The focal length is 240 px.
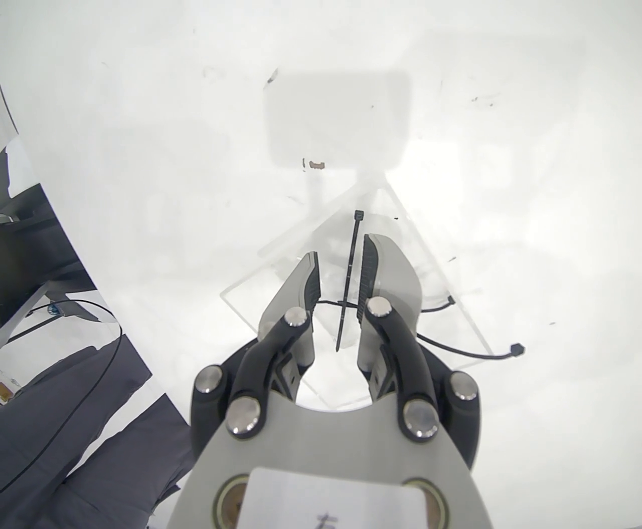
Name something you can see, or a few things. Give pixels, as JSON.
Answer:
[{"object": "clear plastic plate", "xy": [251, 296]}, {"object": "black zip tie", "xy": [351, 271]}]

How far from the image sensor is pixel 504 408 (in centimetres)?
16.3

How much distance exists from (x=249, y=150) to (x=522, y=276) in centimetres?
15.8

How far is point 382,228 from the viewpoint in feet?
0.418

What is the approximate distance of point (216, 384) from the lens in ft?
0.225

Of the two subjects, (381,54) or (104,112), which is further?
(104,112)

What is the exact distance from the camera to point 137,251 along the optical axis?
164 millimetres

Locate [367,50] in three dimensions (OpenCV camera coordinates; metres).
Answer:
(0.018, -0.084, 0.098)

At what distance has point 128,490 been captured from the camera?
42.1 cm

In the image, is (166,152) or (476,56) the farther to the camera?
(166,152)

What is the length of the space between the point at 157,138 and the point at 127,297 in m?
0.136

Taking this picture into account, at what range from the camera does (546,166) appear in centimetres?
10.3

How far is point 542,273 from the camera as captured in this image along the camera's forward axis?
0.402 ft

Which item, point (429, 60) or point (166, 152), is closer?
point (429, 60)

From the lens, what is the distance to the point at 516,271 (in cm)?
12.5

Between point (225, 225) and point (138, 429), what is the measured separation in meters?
0.713

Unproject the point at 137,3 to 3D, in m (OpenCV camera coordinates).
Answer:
(-0.092, -0.120, 0.101)

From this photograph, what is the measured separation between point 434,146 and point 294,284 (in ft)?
0.289
